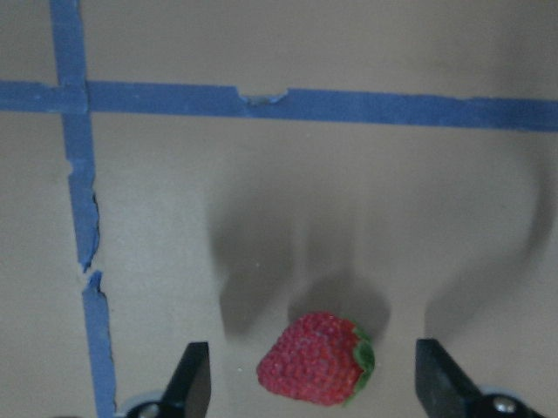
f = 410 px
How wide is the strawberry from the gripper's point of view?
(A) 0.4 inches
(B) 1.2 inches
(C) 0.7 inches
Answer:
(B)
